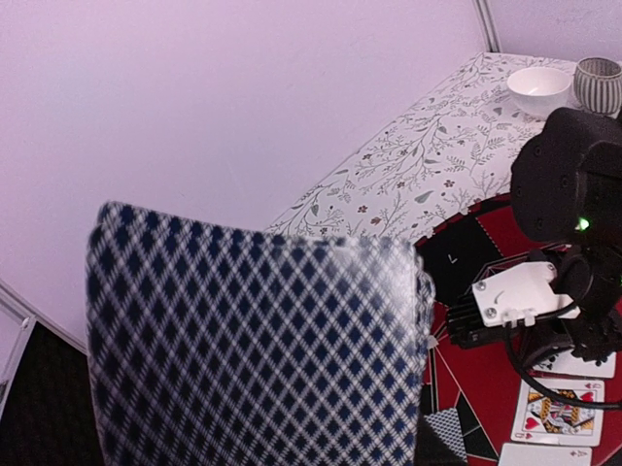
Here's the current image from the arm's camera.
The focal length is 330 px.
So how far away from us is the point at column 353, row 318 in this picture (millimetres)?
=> Roughly 57 mm
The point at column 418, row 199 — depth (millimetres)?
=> Roughly 475 mm
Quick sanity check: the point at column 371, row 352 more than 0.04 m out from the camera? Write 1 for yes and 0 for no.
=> 1
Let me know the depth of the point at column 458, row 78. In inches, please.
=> Roughly 26.5 in
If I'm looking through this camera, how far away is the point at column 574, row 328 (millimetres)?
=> Roughly 167 mm
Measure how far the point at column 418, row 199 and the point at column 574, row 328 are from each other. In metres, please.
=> Roughly 0.328 m
